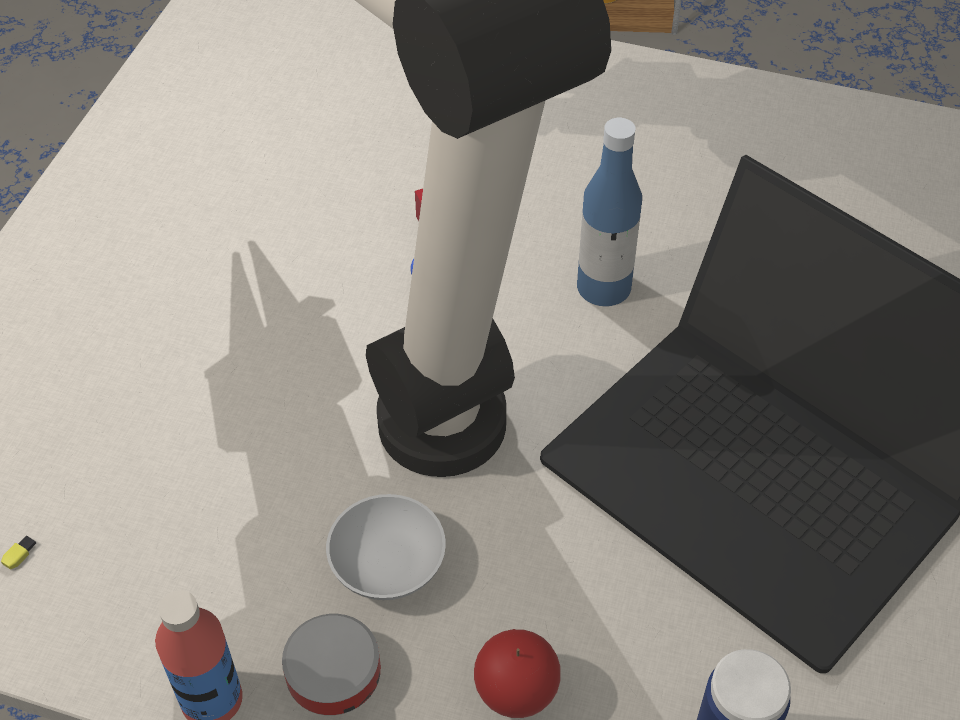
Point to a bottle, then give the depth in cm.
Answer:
(610, 220), 139.5 cm

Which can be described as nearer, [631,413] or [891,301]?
[891,301]

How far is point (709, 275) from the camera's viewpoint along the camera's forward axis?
4.647ft

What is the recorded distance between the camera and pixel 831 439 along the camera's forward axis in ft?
4.511

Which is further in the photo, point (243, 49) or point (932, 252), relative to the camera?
point (243, 49)

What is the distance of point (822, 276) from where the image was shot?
1.328 meters

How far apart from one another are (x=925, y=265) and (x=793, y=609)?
335mm

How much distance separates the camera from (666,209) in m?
1.590

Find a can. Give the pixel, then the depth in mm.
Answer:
[331,664], 1202 mm

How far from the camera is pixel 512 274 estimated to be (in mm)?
1529

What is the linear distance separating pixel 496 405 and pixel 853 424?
1.161ft

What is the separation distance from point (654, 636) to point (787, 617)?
12.2 centimetres

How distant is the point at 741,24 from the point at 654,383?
5.053 ft

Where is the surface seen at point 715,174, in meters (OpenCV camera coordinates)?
(0.277, -0.218, 1.625)

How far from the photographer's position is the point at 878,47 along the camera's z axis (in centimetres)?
270.6

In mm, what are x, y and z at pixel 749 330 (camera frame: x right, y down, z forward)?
(275, -30, 1408)

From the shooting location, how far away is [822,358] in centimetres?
136.2

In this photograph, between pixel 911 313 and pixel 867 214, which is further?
pixel 867 214

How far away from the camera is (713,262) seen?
1407 millimetres
